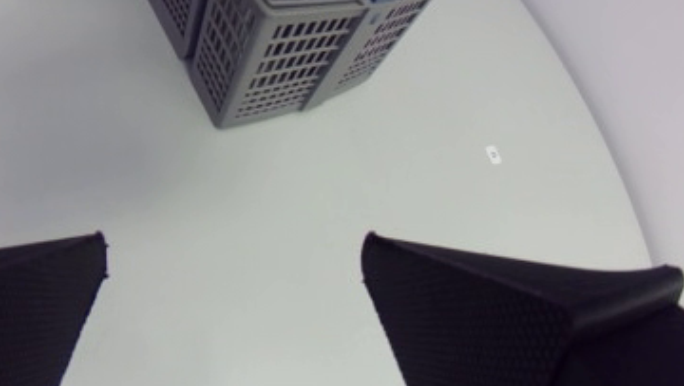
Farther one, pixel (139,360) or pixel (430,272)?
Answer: Pixel (139,360)
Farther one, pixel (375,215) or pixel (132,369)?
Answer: Pixel (375,215)
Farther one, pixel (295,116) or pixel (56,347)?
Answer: Pixel (295,116)
